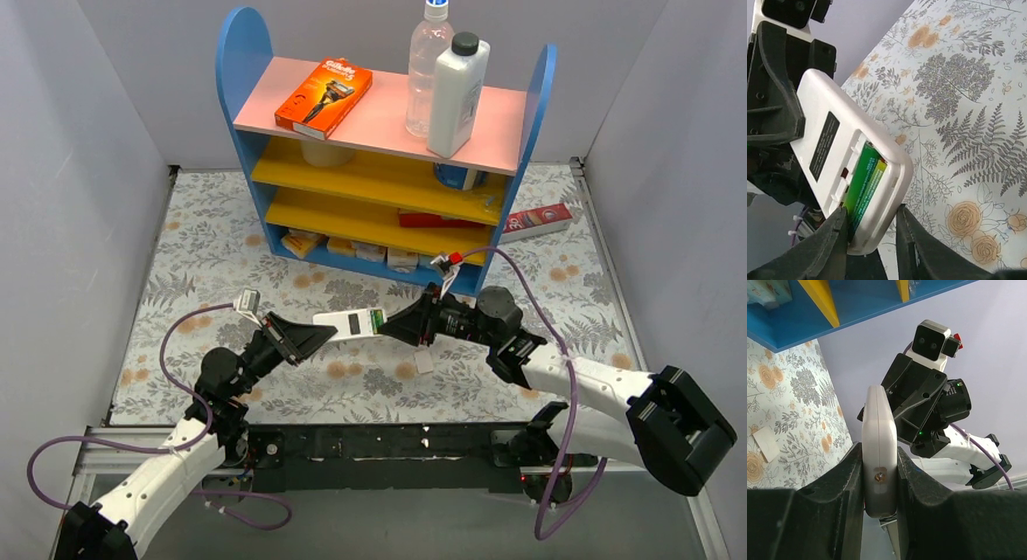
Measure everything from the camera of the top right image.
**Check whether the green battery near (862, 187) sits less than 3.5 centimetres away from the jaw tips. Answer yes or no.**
yes

